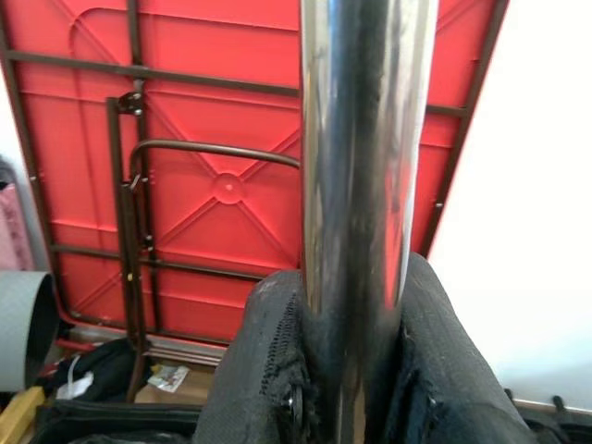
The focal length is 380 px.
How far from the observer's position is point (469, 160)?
74.9 centimetres

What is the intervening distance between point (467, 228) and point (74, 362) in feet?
3.42

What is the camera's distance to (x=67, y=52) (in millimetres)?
683

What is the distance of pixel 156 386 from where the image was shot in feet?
3.49

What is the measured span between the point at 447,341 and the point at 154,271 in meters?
0.89

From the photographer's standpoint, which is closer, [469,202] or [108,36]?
[108,36]

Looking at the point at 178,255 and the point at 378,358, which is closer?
the point at 378,358

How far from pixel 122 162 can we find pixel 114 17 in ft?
0.81

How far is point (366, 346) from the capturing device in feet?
0.20

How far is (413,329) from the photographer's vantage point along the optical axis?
0.210ft

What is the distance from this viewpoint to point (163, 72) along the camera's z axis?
677mm

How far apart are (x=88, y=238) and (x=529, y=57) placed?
0.96 meters

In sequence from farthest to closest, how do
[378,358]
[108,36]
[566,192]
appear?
[566,192] > [108,36] > [378,358]

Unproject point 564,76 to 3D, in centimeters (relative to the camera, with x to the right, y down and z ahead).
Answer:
(47.6, -24.7, 66.4)

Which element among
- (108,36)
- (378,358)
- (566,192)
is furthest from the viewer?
(566,192)

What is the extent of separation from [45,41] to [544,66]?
88.4cm

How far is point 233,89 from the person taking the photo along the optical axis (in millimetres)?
678

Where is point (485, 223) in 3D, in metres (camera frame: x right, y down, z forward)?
(0.411, 0.015, 0.811)

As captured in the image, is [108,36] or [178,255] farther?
[178,255]

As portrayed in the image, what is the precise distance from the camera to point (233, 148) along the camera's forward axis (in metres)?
0.69

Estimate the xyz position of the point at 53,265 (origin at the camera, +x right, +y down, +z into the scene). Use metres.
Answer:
(-0.577, 0.116, 0.897)

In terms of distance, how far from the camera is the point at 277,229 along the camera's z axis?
31.39 inches
